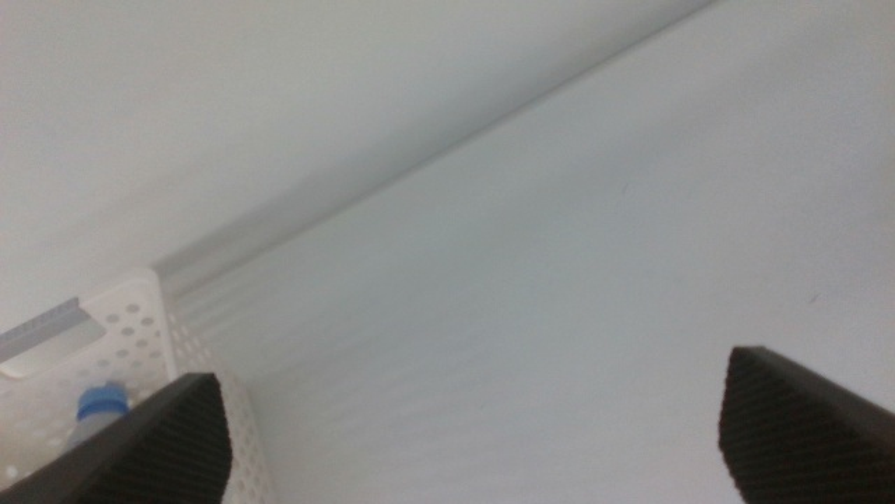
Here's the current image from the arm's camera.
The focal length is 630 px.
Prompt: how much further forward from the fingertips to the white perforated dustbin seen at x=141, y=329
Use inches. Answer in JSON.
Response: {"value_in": 12.2}

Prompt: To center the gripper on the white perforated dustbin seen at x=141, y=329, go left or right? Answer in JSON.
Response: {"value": "left"}

